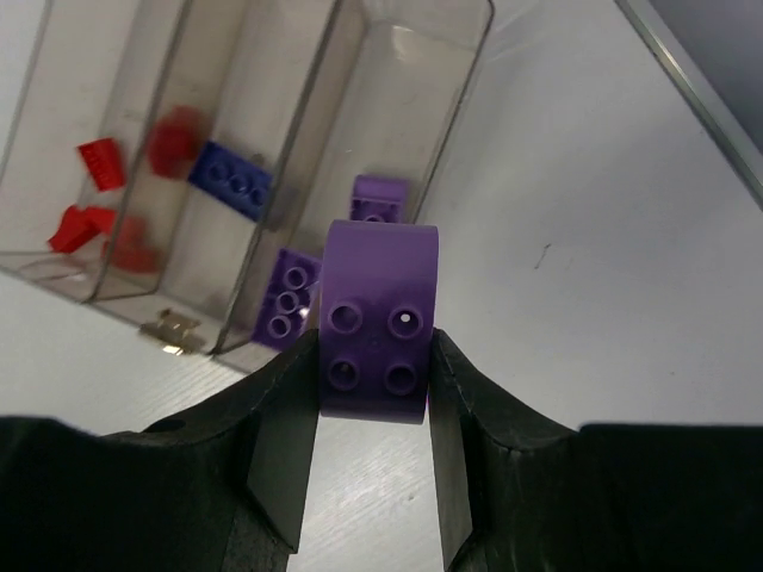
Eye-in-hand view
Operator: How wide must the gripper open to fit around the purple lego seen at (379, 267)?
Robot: 3.1 cm
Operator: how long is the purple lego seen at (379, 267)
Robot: 5.7 cm
